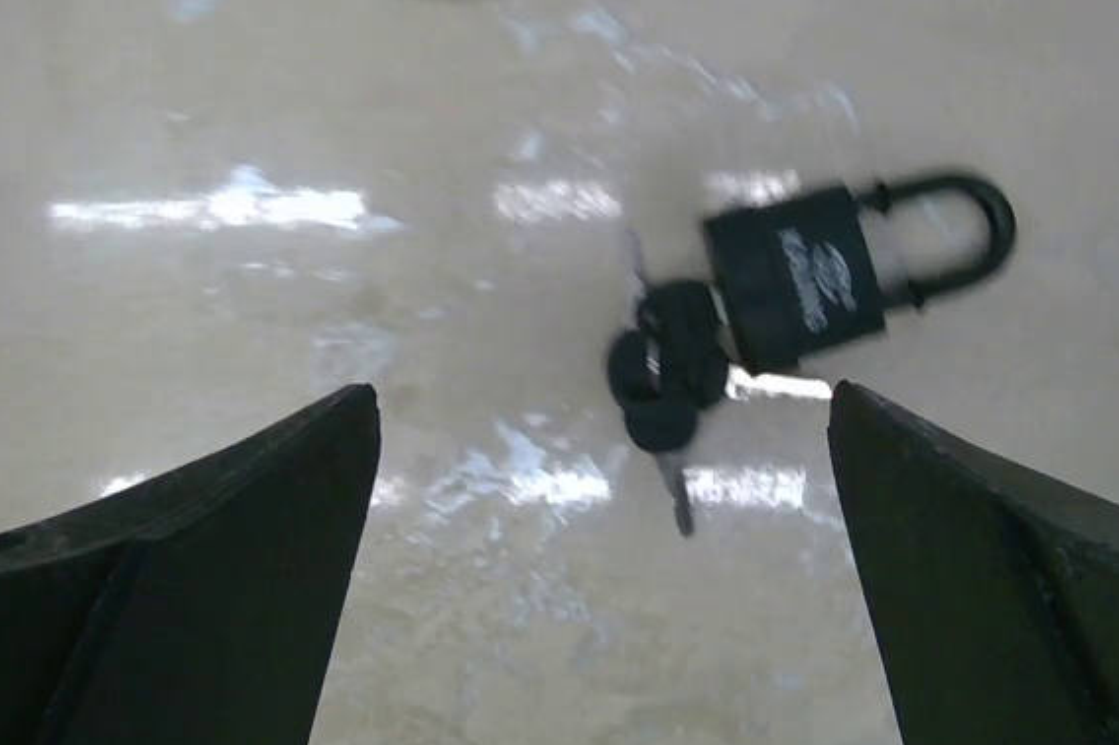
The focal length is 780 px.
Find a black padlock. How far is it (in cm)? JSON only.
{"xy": [796, 280], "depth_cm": 24.6}
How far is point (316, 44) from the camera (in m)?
0.272
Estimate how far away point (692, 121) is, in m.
0.269
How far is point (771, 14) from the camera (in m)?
0.262
